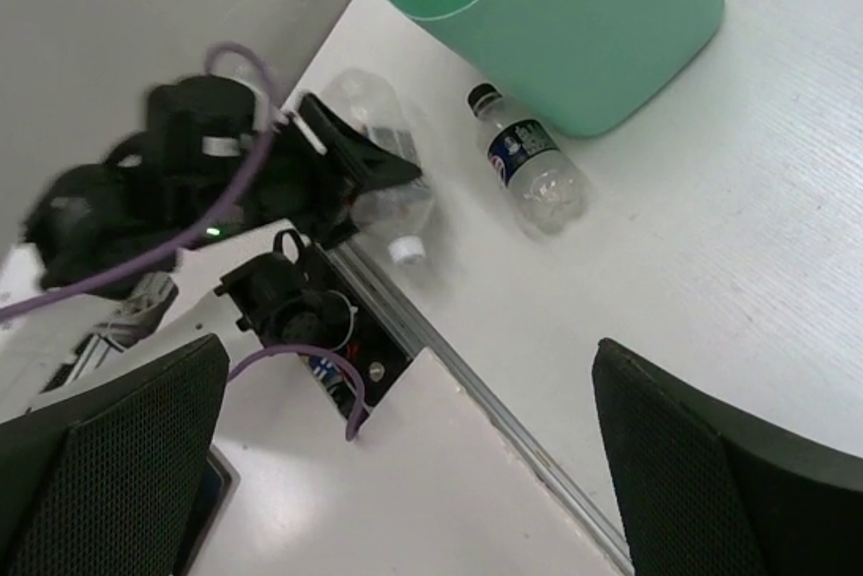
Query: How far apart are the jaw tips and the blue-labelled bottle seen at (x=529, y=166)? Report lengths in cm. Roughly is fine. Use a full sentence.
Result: The separation between the fingertips and the blue-labelled bottle seen at (x=529, y=166) measures 41 centimeters.
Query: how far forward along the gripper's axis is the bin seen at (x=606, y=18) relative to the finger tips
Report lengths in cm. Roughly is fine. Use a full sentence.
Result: The fingertips would draw level with the bin seen at (x=606, y=18) after a forward move of 30 centimeters.
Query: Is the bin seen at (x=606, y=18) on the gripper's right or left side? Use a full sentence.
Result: To grasp the bin seen at (x=606, y=18), the jaws have to slide right.
